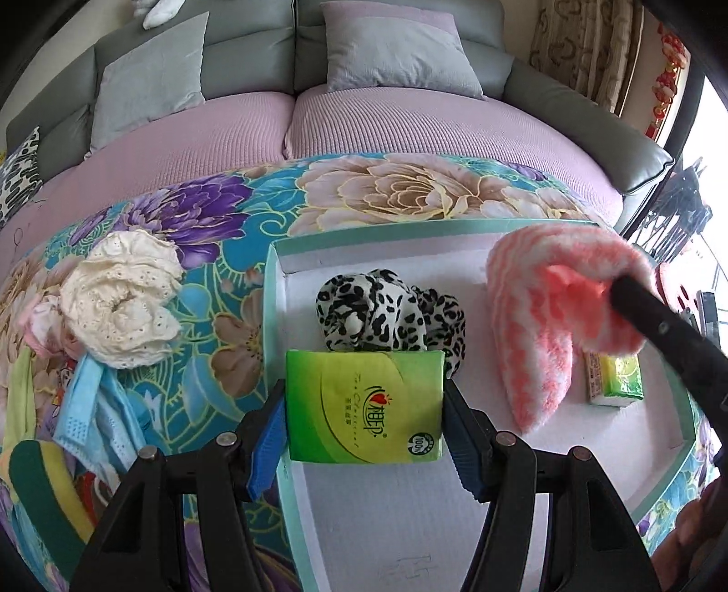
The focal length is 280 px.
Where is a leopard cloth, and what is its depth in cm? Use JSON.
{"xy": [386, 309], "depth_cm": 11.9}
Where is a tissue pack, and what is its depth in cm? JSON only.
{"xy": [366, 405], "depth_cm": 10.3}
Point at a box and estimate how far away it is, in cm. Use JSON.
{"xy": [273, 292], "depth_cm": 15.0}
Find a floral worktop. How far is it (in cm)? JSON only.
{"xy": [219, 273], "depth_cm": 18.3}
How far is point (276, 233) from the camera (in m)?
0.206
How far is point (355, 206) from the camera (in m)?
0.227
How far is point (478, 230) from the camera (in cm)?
18.3
